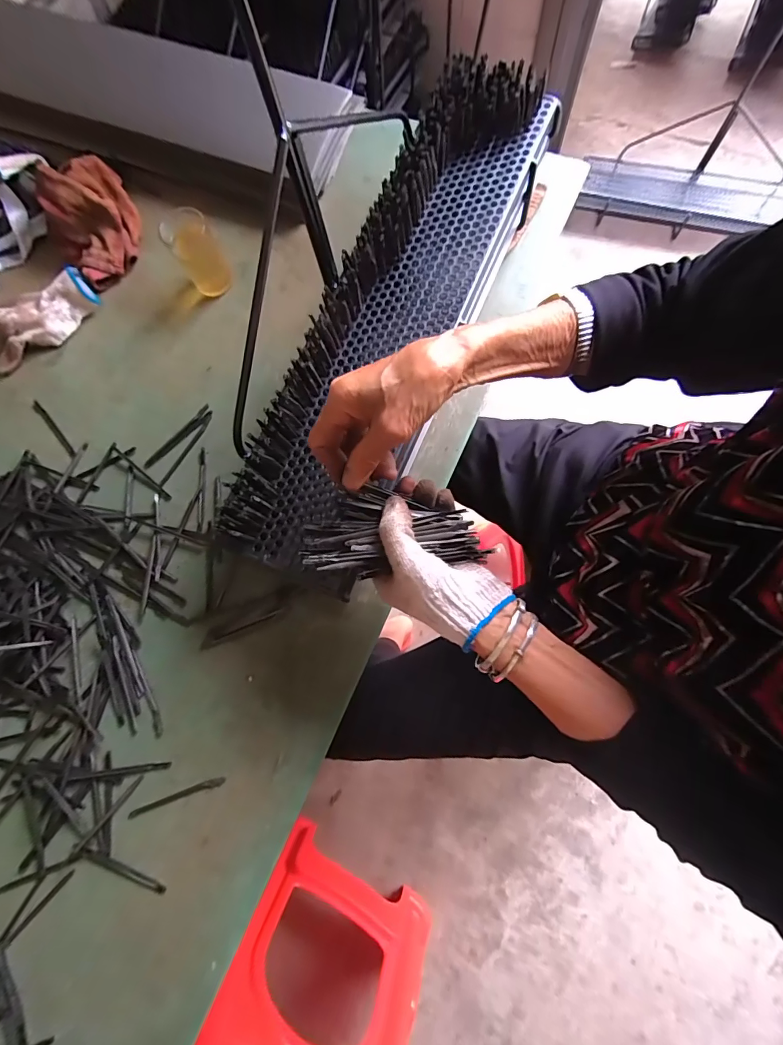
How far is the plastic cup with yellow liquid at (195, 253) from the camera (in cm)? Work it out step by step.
Edges: (171, 211), (226, 293)
Physical size ≈ 12.7 cm
Size in pixels = sqrt((226 - 171)^2 + (293 - 211)^2) = 99 px
Focal length ≈ 420 px
Depth = focal length * physical size / size in pixels = 420 * 12.7 / 99 = 53.9 cm
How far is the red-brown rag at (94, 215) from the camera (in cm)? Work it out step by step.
Edges: (39, 164), (105, 290)
Physical size ≈ 19.6 cm
Size in pixels = sqrt((105 - 39)^2 + (290 - 164)^2) = 142 px
Depth = focal length * physical size / size in pixels = 420 * 19.6 / 142 = 58.0 cm
